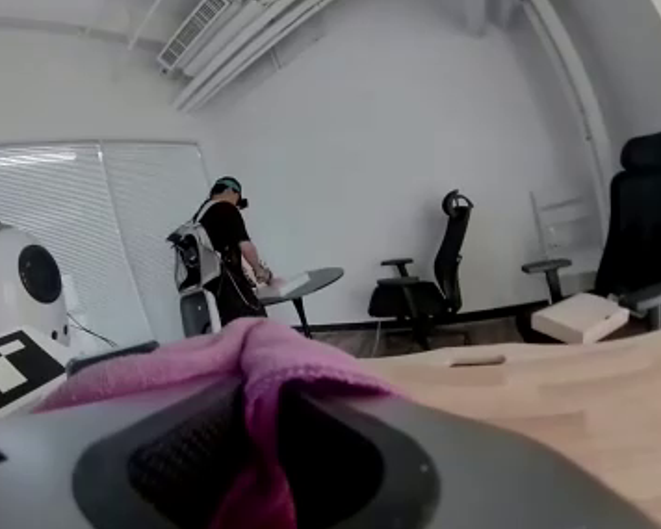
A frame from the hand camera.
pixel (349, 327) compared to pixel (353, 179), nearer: Pixel (353, 179)
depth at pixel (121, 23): 1.48 m
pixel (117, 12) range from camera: 1.35 m
